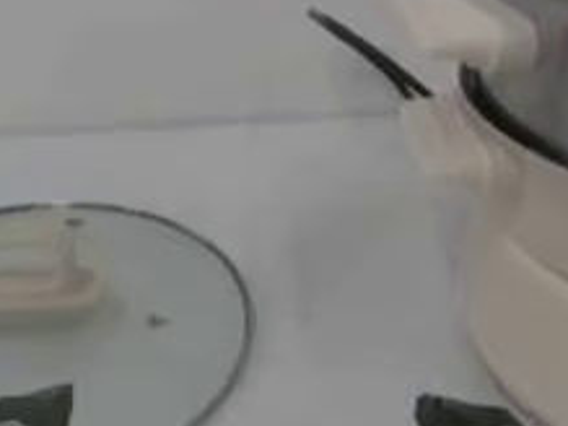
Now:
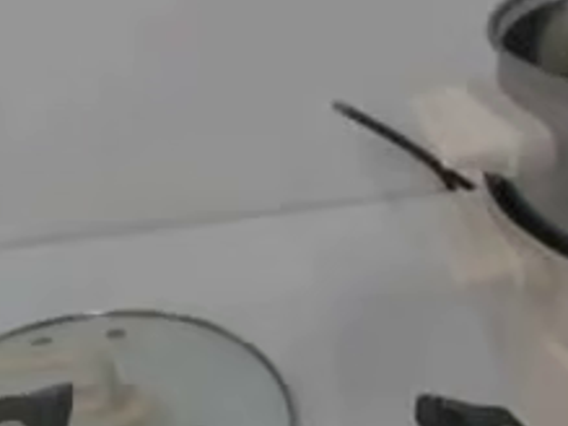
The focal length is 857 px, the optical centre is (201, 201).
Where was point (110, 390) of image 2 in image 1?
[66, 273]
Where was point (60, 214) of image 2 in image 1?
[24, 107]
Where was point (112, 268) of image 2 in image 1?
[74, 164]
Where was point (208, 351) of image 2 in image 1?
[167, 247]
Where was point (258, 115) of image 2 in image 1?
[231, 21]
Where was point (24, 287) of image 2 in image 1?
out of view
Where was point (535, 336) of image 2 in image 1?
[494, 237]
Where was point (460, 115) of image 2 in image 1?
[444, 9]
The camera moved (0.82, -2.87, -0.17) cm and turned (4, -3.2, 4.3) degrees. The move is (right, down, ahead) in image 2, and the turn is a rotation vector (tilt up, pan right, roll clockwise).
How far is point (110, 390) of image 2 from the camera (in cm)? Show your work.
In image 1: (66, 273)
Lens distortion: small
Corrected for the turn = (66, 273) rotated by (-4, 3.2, -4.3) degrees = (122, 341)
Parallax in y = 341 − 390 = -49 px
Pixels from centre = 341 − 201 = 140 px
Depth = (focal length × move down − pixels from centre × move ahead) ÷ parallax = (857 × (-2.87) − 140 × (-0.17)) ÷ (-49) = (-2459.59 − (-23.8)) ÷ (-49) = -2435.79 ÷ (-49) = 49.7 cm
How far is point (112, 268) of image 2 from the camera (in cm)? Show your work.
In image 1: (74, 164)
Lens distortion: small
Corrected for the turn = (74, 164) rotated by (-4, 3.2, -4.3) degrees = (122, 232)
Parallax in y = 232 − 268 = -36 px
Pixels from centre = 232 − 201 = 31 px
Depth = (focal length × move down − pixels from centre × move ahead) ÷ parallax = (857 × (-2.87) − 31 × (-0.17)) ÷ (-36) = (-2459.59 − (-5.27)) ÷ (-36) = -2454.32 ÷ (-36) = 68.2 cm
